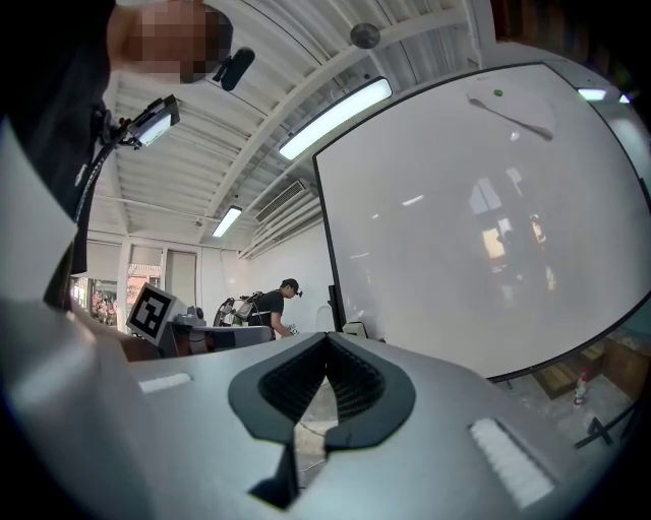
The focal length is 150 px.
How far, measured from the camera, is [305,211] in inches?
104.58

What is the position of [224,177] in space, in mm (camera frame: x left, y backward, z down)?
(1469, -1783, -1151)

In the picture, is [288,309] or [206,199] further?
[288,309]

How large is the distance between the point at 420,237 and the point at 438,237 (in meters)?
0.045

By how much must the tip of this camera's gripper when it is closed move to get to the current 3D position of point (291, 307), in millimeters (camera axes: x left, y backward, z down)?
(766, -3002, 981)

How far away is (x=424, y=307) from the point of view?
1.084ft

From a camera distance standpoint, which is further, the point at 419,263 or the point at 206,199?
the point at 206,199

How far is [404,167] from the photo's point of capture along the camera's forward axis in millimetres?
380

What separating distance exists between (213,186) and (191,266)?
2477mm

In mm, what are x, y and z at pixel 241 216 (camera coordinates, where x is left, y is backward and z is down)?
(1618, -2603, -779)

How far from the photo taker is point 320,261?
2836 millimetres

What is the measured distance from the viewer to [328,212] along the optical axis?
53.3cm

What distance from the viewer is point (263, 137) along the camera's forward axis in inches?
49.62

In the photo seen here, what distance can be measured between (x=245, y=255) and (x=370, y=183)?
4.133m

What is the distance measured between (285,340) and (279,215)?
294.9 cm

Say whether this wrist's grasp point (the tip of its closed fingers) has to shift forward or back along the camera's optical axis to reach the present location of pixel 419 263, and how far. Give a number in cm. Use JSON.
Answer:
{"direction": "forward", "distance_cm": 24.1}

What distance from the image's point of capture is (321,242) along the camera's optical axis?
2879 millimetres

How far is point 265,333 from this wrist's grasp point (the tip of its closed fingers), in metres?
0.118

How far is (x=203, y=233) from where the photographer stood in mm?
2714

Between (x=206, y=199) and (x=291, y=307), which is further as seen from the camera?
(x=291, y=307)

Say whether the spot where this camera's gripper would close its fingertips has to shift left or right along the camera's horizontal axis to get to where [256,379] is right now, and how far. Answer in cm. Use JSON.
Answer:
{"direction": "left", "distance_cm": 2.2}

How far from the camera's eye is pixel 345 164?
0.506 metres

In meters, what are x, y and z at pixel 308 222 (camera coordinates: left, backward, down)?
(0.395, -3.069, -0.724)

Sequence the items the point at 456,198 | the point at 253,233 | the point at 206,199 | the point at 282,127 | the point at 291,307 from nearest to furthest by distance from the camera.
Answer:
the point at 456,198, the point at 282,127, the point at 206,199, the point at 291,307, the point at 253,233

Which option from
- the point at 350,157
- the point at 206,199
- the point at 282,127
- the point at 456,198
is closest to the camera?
the point at 456,198

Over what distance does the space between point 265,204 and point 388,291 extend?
108.44 inches

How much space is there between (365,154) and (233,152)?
1889mm
